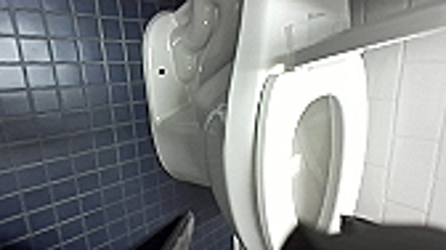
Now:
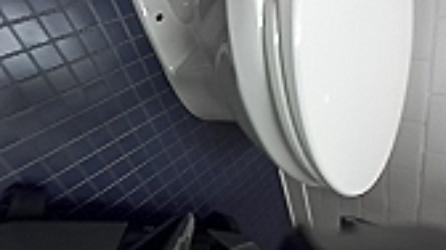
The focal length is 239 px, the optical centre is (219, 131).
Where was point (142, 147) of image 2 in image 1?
[99, 191]
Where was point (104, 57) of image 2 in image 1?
[97, 91]
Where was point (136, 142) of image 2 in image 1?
[96, 184]
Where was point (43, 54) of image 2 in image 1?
[38, 72]
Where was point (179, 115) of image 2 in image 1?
[150, 166]
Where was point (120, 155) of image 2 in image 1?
[73, 194]
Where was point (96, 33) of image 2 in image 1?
[98, 68]
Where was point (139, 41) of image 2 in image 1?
[136, 86]
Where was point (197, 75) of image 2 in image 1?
[182, 132]
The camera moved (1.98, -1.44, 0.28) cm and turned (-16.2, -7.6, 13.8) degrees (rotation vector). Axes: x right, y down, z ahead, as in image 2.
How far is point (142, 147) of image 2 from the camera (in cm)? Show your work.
In image 1: (99, 191)
Lens distortion: small
With the camera's turn undone = (99, 191) rotated by (16.2, 7.6, -13.8) degrees = (148, 142)
Disparity in x = 148 - 142 = 6 px, too small to triangulate
Depth ≈ 64.1 cm
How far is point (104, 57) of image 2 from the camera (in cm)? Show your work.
In image 1: (97, 91)
Lens distortion: small
With the camera's turn undone = (97, 91) rotated by (16.2, 7.6, -13.8) degrees = (113, 50)
Disparity in x = 113 - 104 = 9 px, too small to triangulate
Depth ≈ 54.4 cm
